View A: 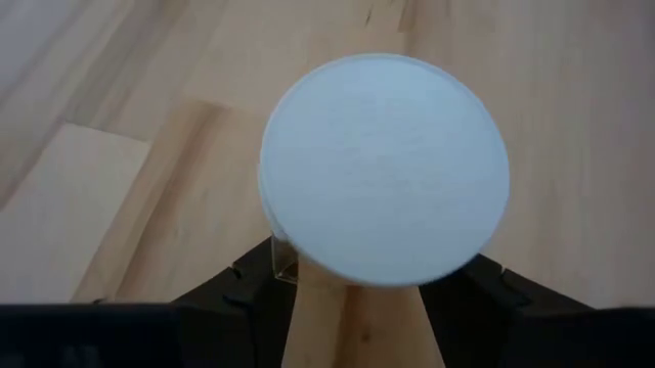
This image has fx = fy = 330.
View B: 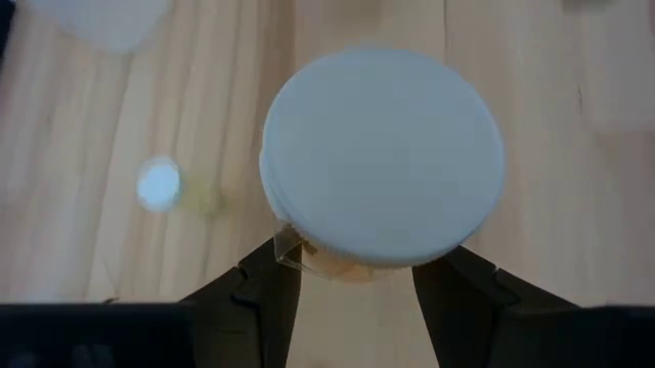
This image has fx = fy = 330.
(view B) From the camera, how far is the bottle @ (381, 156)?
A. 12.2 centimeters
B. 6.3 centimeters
B. 6.3 centimeters
